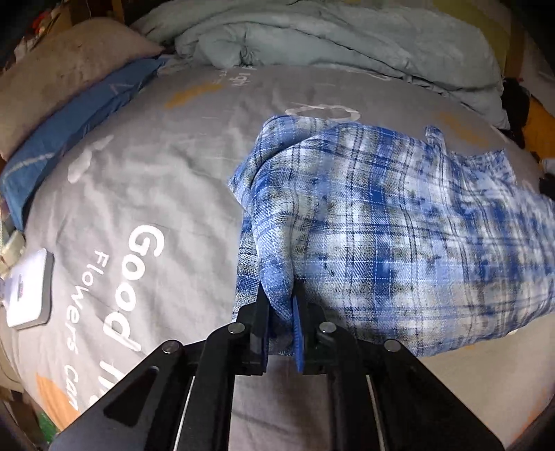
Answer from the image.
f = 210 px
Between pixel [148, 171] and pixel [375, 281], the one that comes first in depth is pixel [375, 281].
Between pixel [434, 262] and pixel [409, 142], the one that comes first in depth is pixel [434, 262].
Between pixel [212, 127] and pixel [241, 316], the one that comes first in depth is pixel [241, 316].
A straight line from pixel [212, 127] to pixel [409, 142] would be 0.228 m long.
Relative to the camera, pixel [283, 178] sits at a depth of 0.123 m.
